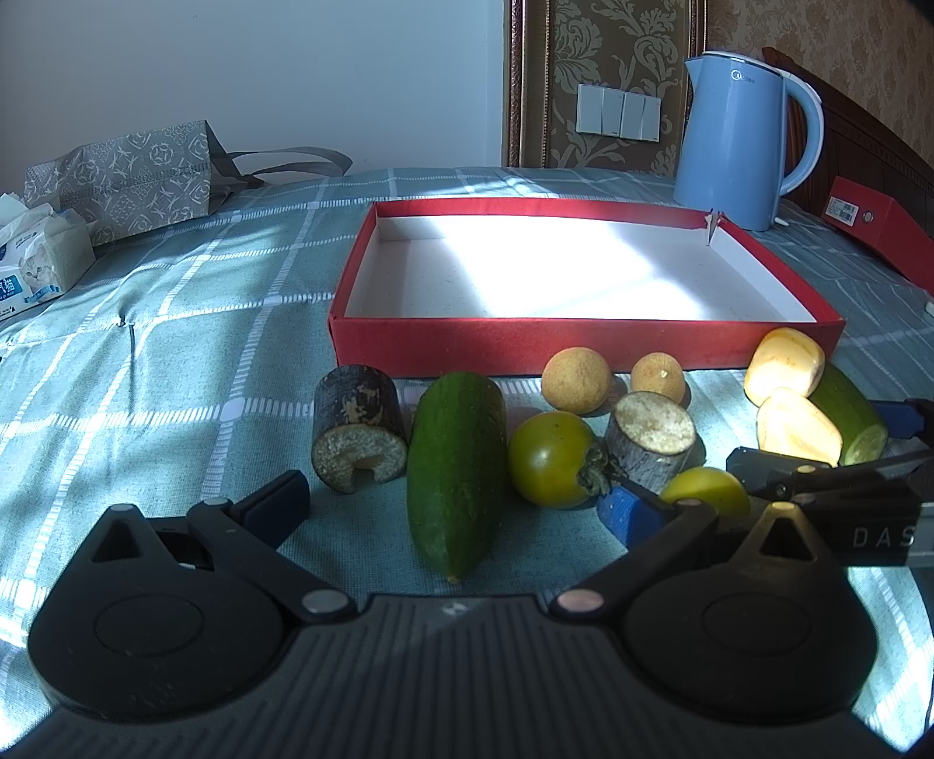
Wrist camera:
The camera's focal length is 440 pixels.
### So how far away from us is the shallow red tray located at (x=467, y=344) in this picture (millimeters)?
approximately 190 millimeters

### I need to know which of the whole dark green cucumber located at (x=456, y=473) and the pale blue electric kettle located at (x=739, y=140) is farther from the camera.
the pale blue electric kettle

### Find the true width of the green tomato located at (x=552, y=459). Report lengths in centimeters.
approximately 2.5 centimeters

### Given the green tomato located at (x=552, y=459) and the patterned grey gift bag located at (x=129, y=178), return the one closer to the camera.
the green tomato

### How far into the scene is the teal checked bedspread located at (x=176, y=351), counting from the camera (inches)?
approximately 8.8 inches

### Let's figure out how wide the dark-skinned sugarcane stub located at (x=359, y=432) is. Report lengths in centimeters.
approximately 3.1 centimeters

